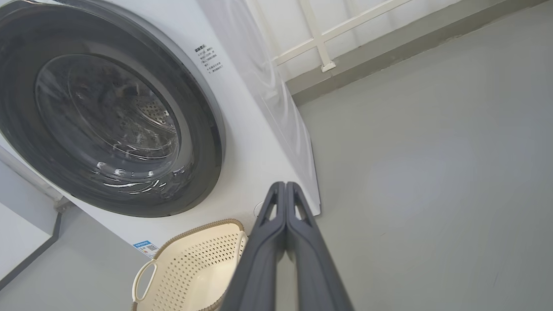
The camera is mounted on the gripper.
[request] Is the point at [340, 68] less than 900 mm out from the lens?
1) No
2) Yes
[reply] 1
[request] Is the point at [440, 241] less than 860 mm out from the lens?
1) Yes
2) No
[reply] 1
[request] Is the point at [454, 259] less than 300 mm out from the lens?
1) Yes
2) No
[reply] 2
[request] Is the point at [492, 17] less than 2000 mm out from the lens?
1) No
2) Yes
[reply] 2
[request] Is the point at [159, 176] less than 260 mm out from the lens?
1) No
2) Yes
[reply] 1
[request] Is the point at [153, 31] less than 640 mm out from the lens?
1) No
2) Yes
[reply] 2
